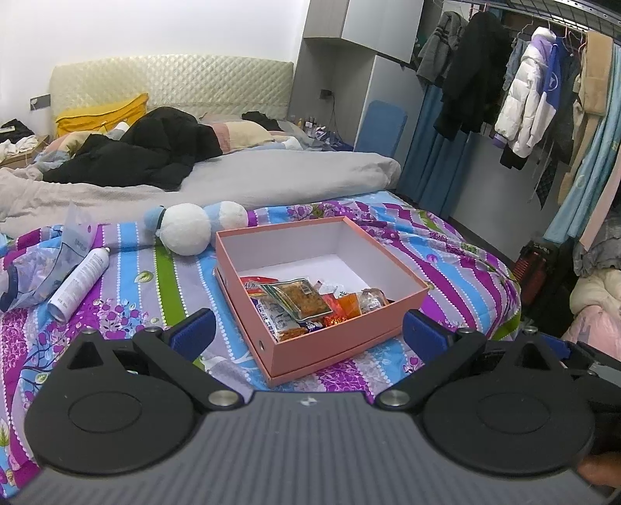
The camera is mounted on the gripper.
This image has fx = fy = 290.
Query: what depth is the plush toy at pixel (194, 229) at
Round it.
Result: The distance from the camera to the plush toy at pixel (194, 229) is 64 centimeters.
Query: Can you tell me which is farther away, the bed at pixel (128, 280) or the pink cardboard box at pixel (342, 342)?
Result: Between the bed at pixel (128, 280) and the pink cardboard box at pixel (342, 342), the more distant from the lens is the bed.
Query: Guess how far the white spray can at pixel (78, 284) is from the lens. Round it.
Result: The depth at the white spray can at pixel (78, 284) is 46 centimeters.
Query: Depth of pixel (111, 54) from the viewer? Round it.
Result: The depth at pixel (111, 54) is 128 centimeters.
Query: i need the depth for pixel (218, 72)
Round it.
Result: Pixel (218, 72) has a depth from the camera of 172 centimeters.
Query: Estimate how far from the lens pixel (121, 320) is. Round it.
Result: Looking through the camera, pixel (121, 320) is about 47 centimeters away.
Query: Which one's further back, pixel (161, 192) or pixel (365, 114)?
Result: In terms of distance to the camera, between pixel (161, 192) and pixel (365, 114) the larger belongs to pixel (365, 114).
